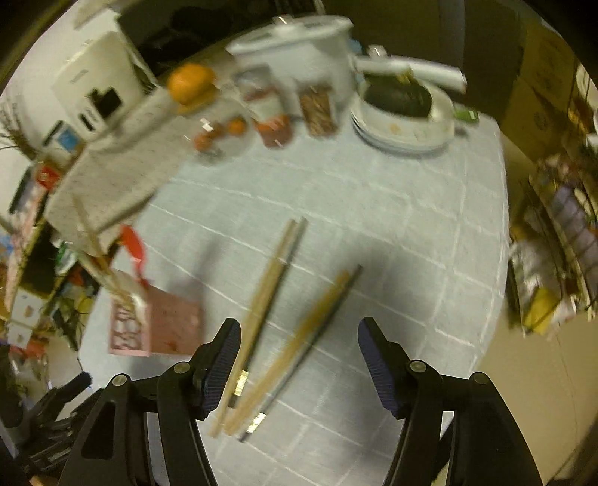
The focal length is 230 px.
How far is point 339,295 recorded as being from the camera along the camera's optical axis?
9.64 inches

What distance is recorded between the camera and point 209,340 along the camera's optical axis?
25.9 cm

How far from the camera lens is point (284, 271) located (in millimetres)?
270

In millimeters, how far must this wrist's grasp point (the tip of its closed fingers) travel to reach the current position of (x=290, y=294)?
130

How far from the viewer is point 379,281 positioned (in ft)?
0.79

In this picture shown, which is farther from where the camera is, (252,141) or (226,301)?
(252,141)

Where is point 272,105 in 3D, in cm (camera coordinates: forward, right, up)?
(28.2, -4.1, 23.2)

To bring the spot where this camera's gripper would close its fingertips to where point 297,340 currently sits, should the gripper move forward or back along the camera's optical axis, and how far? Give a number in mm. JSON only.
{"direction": "forward", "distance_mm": 103}

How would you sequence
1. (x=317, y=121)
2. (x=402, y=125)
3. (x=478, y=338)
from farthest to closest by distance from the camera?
(x=317, y=121) > (x=402, y=125) > (x=478, y=338)

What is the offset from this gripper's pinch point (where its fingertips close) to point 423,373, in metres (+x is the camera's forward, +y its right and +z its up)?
(-0.062, 0.043, -0.003)

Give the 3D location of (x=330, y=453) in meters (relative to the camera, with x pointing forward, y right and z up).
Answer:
(0.180, 0.032, -0.201)

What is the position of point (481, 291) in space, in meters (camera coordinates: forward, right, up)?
(0.204, 0.209, -0.033)

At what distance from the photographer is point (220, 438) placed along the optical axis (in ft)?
0.68

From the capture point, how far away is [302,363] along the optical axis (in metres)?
0.23

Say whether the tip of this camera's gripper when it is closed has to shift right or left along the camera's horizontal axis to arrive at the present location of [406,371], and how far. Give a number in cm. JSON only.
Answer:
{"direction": "right", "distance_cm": 3.8}

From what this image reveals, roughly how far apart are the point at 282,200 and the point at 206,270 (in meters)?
0.14

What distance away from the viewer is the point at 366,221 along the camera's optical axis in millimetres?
270

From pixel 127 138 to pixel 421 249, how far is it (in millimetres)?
704

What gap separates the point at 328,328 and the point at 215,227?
215mm

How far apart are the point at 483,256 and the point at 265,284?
272 millimetres

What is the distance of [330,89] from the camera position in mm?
269

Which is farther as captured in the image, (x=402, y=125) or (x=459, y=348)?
(x=402, y=125)

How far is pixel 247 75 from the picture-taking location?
0.24 meters

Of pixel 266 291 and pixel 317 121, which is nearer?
pixel 266 291

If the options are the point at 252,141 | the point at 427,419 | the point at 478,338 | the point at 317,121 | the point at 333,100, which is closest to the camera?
the point at 427,419

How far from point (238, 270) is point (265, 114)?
23.5 cm
